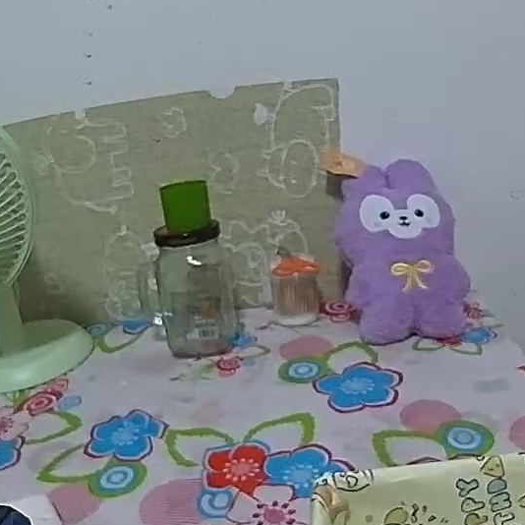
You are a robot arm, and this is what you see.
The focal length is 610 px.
Relative to the purple plush bunny, is steering to the left a move away from or toward it?
Away from.
If I flick the purple plush bunny sideways toward whichever left-or-right border of the image is farthest, does it go left or right?
Left.
